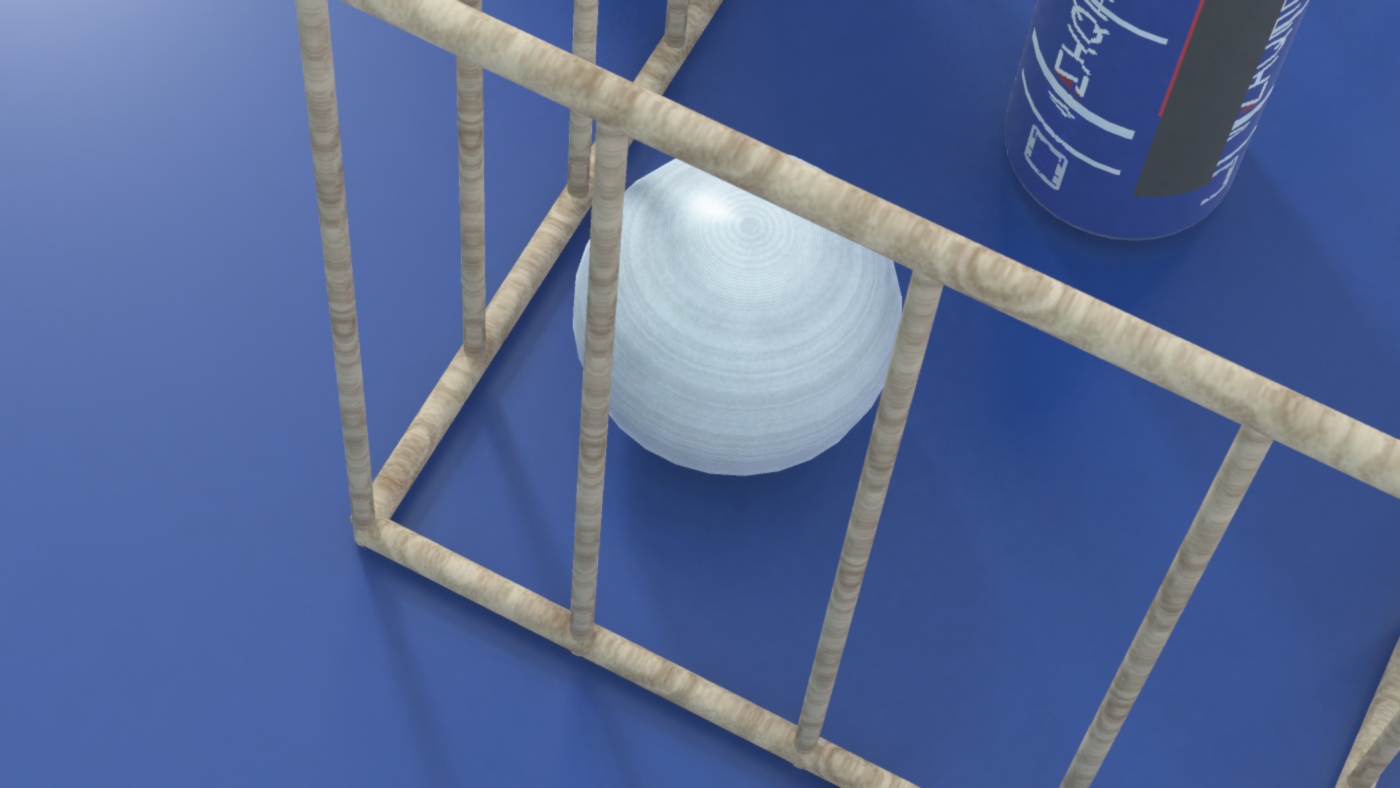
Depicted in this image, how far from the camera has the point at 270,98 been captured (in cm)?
62.5

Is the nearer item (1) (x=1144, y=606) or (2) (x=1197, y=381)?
(2) (x=1197, y=381)

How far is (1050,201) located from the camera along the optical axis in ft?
2.019

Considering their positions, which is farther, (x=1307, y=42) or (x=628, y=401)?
(x=1307, y=42)

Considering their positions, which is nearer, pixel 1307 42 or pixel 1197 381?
pixel 1197 381

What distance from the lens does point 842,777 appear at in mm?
550

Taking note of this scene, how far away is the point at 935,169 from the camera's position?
0.627 metres

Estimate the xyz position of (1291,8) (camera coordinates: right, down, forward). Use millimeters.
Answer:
(117, -76, 551)

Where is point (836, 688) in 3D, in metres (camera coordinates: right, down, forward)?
(0.028, 0.060, 0.566)

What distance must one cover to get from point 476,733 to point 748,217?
0.382 feet

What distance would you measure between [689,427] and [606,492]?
4.4cm

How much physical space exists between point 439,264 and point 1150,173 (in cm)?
15.4

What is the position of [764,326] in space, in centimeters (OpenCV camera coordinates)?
(1.2, -1.3, 53.5)

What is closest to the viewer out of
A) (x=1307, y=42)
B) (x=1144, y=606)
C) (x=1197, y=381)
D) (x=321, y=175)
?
(x=1197, y=381)

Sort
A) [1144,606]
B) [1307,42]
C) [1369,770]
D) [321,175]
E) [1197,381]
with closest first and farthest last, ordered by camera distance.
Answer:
[1197,381] → [321,175] → [1369,770] → [1144,606] → [1307,42]

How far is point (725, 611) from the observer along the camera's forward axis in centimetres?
57.3

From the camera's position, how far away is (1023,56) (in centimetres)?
60.5

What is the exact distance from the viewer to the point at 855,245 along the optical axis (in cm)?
54.7

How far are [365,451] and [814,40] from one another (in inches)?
6.51

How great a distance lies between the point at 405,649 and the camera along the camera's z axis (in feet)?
1.853

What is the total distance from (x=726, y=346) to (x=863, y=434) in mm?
68

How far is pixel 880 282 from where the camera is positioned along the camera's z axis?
551 millimetres
